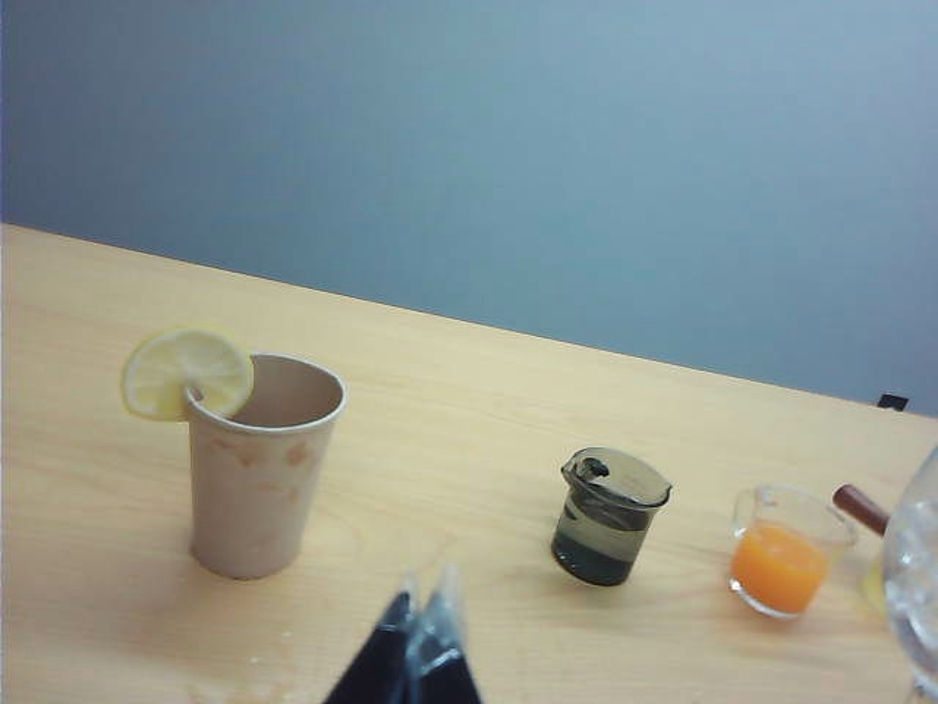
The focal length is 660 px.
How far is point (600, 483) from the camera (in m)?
0.42
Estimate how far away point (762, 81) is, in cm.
158.3
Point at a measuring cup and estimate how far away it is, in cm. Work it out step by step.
Location: (608, 514)
Opposite edges: (569, 570), (630, 455)
Size in pixels = √((630 − 569)² + (570 − 455)²) = 130 px
Actual size ≈ 8.0 cm
Distance from the camera = focal length × actual size / size in pixels = 660 × 8.0 / 130 = 40.6 cm
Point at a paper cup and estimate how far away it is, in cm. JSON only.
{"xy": [261, 464], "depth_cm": 29.7}
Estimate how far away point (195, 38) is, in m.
1.54
